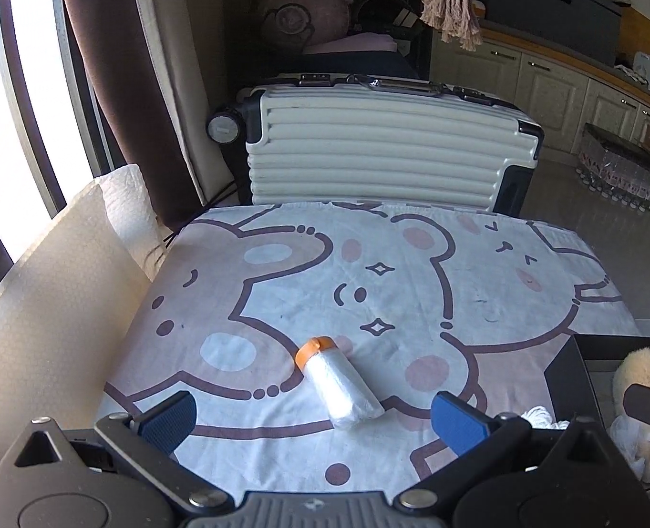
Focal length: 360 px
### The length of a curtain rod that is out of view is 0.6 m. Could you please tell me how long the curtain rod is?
The curtain rod is 0.6 m long.

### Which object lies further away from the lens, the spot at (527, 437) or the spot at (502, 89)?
spot at (502, 89)

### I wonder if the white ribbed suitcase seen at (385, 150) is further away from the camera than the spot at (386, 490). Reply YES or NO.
YES

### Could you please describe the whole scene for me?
A surface covered in a cartoon animal print fills the middle of an indoor room, with a translucent white item with an orange end lying on it and a black open box at the right. Behind it is a white ribbed suitcase, with cabinets further back on the right and a window with curtains on the left. Dark gripper parts with blue pads are visible along the bottom.

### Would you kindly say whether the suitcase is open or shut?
Shut

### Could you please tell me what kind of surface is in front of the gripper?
A surface covered with cartoon-animal-print fabric

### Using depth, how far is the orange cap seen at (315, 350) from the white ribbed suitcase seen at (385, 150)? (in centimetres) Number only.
34.3

